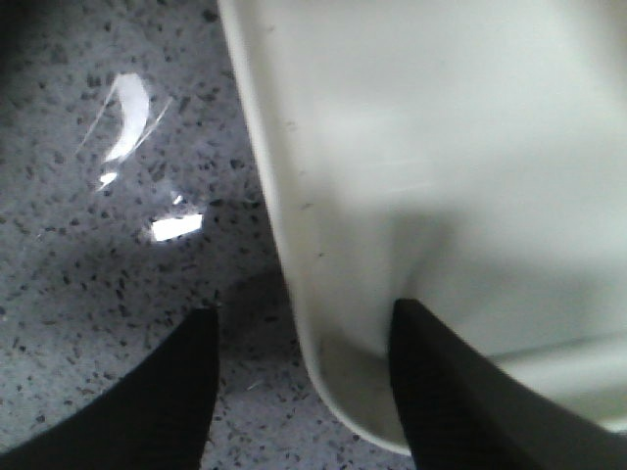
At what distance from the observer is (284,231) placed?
110mm

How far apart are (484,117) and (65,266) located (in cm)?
10.6

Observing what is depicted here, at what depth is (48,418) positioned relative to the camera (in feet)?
0.43

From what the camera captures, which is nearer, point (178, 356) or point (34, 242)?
point (178, 356)

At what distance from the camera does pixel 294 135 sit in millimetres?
109

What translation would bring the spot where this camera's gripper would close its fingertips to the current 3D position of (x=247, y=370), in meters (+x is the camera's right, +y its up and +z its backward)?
(-0.014, -0.010, -0.005)

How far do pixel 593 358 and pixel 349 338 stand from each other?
0.194 feet

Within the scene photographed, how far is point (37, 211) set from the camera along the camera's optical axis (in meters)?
0.12

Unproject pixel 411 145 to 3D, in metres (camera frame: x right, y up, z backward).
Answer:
(0.025, 0.016, -0.109)

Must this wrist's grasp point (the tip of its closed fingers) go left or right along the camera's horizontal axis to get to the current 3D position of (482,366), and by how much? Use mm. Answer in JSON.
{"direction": "right", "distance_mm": 32}

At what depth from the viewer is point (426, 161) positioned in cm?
11.0

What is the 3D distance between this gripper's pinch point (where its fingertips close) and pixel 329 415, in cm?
2.4

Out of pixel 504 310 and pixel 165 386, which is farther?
pixel 504 310

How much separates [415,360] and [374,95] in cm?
5.7

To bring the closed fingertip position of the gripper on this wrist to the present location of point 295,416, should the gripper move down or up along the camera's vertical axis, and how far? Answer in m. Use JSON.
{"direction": "down", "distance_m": 0.022}

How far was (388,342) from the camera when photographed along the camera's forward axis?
0.395ft

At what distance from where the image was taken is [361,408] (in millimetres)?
119

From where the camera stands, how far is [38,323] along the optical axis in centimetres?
12.6

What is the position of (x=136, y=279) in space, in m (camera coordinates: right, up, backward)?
(-0.040, -0.016, -0.121)

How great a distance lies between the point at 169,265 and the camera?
4.72 inches

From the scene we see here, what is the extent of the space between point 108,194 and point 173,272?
0.02 metres

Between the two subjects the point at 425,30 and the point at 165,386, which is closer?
the point at 165,386

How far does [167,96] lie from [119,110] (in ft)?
0.04

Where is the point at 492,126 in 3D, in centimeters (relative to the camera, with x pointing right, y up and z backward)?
(4.2, 2.0, -10.7)
